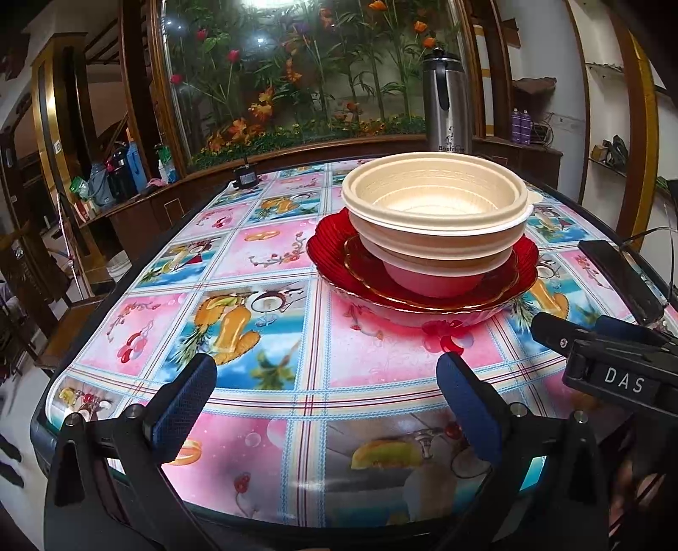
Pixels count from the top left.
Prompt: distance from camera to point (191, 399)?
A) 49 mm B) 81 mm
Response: B)

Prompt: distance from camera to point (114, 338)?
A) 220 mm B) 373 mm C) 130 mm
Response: A)

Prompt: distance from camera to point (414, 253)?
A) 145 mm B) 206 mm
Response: A)

